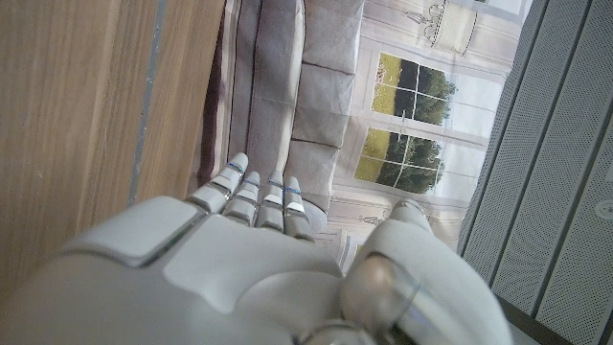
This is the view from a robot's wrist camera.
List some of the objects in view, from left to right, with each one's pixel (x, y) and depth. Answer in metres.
- gray perforated metal panel: [533, 22], 1.340 m
- gray perforated metal panel: [561, 23], 1.199 m

